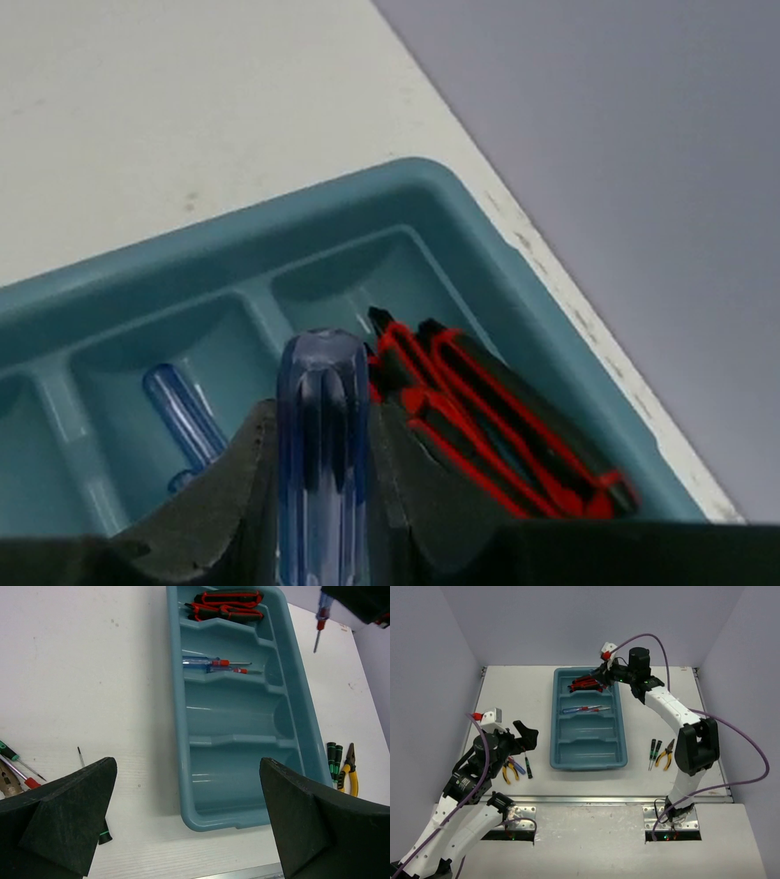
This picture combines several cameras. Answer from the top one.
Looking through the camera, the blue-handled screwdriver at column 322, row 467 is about 144 mm away.
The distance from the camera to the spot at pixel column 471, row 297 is 423 mm.
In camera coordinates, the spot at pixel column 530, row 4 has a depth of 492 mm.
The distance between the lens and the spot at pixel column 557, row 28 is 479 mm.
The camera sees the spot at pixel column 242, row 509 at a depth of 96 mm.
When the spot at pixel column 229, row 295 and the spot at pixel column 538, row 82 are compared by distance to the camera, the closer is the spot at pixel column 229, row 295.
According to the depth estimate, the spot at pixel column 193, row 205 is 479 mm from the camera.
